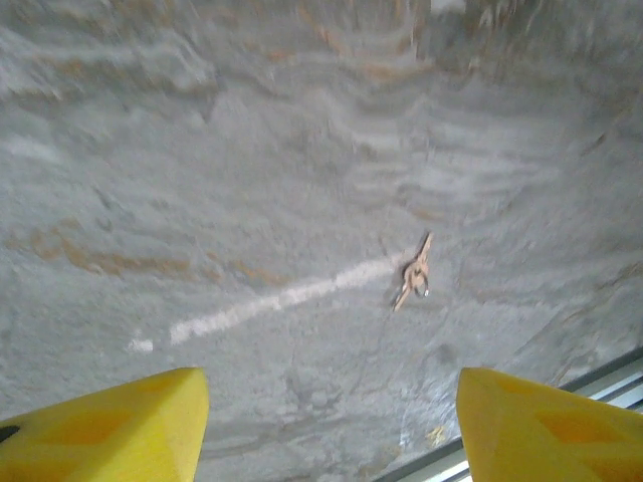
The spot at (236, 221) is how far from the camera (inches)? Roughly 7.5 in from the viewpoint.
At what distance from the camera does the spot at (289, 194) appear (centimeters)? Around 19.5 cm.
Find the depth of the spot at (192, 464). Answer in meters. Looks like 0.086 m.
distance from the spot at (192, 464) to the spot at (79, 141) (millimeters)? Estimated: 133 mm.
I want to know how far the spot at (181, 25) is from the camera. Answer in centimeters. Estimated at 15.9 cm.
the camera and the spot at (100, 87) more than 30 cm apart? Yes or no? No.
